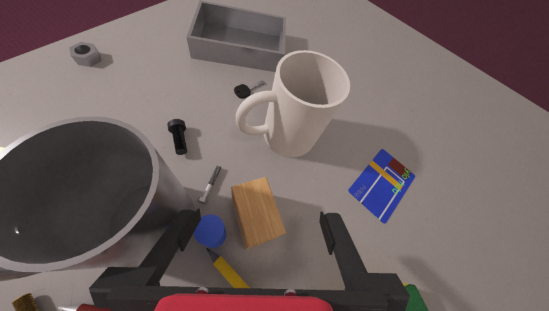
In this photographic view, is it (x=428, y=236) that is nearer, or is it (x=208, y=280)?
(x=208, y=280)

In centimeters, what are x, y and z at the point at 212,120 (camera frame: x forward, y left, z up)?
(26.1, 7.6, 4.3)

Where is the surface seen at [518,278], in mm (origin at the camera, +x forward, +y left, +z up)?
(237, -274, -137)

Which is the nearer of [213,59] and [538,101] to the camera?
[213,59]

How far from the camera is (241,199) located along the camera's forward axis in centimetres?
17.5

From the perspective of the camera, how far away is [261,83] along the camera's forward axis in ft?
0.978

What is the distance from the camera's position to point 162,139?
0.240 m

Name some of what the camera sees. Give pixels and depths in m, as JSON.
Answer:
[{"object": "block", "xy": [256, 212], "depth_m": 0.172}, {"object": "mug", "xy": [83, 197], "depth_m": 0.157}, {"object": "cylinder", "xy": [210, 231], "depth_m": 0.166}, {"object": "pen", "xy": [226, 271], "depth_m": 0.186}, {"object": "card", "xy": [382, 185], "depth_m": 0.259}, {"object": "bolt", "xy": [209, 186], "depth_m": 0.218}]

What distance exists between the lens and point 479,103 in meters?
0.362

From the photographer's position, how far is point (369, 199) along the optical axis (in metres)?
0.248

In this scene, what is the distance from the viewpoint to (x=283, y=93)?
17.8cm

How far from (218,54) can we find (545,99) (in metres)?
2.423

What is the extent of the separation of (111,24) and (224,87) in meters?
0.192

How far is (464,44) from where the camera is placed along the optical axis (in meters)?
1.698

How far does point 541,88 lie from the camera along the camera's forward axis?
63.00 inches

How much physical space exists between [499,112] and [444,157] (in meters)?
0.175

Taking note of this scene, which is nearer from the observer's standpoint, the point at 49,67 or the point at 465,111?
the point at 49,67

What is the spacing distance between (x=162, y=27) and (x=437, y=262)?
47.1cm
